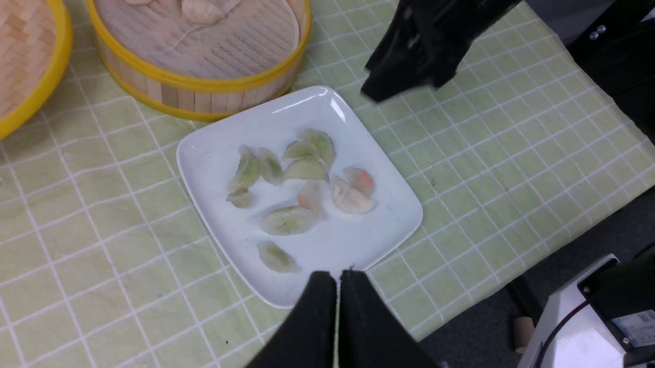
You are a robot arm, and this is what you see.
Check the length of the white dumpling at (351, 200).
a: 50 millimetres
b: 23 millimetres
a
